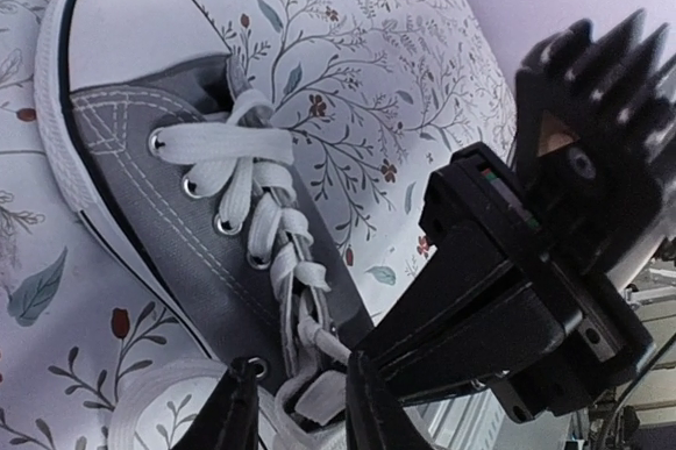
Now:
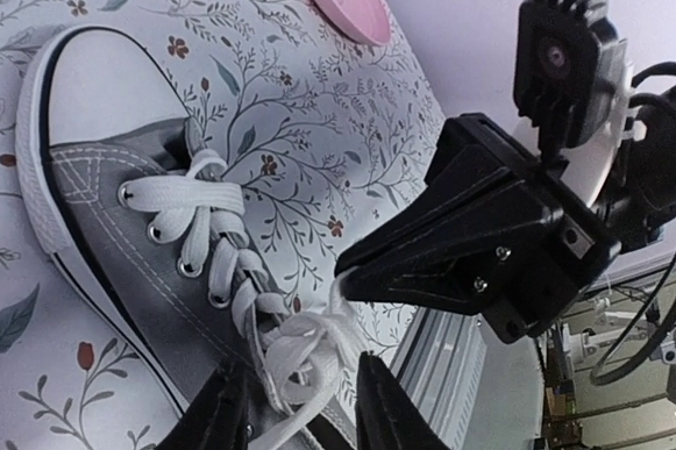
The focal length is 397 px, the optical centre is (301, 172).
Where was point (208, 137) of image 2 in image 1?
[251, 77]
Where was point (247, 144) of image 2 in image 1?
[293, 84]
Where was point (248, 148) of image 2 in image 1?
[295, 87]
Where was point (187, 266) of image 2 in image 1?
[225, 224]
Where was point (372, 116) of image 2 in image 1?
[423, 55]
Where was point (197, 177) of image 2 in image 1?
[239, 122]
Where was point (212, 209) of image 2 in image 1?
[255, 160]
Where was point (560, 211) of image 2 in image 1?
moved
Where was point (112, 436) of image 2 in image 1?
[151, 408]
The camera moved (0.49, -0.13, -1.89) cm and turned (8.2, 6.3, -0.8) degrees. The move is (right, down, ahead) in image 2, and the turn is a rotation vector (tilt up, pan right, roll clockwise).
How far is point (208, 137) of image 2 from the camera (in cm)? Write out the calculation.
Match in image 1: (251, 77)
Lens distortion: small
Corrected for the turn = (251, 77) rotated by (-8.2, -6.3, 0.8) degrees = (208, 133)
Disparity in y = 133 − 137 = -4 px, too small to triangulate
Estimated depth ≈ 22.6 cm
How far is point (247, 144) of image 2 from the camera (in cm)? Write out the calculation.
Match in image 1: (293, 84)
Lens distortion: small
Corrected for the turn = (293, 84) rotated by (-8.2, -6.3, 0.8) degrees = (250, 141)
Disparity in x = 250 − 247 = 3 px, too small to triangulate
Estimated depth ≈ 24.9 cm
